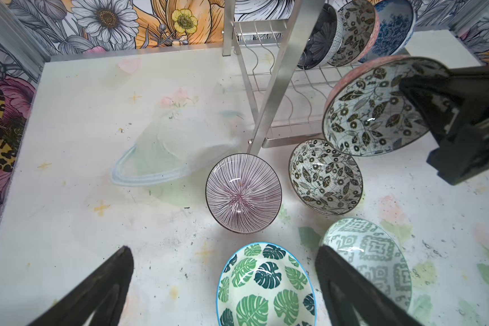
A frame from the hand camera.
<question>If this photo were flipped top-to-bottom, on which side of centre would the black floral bowl at pixel 325,176 be: left or right?
[A] left
[B] right</question>
<answer>B</answer>
<question>Suppose the picture is shown in a mirror. Does the black floral bowl at pixel 325,176 then appear on the right?
[A] yes
[B] no</question>
<answer>B</answer>
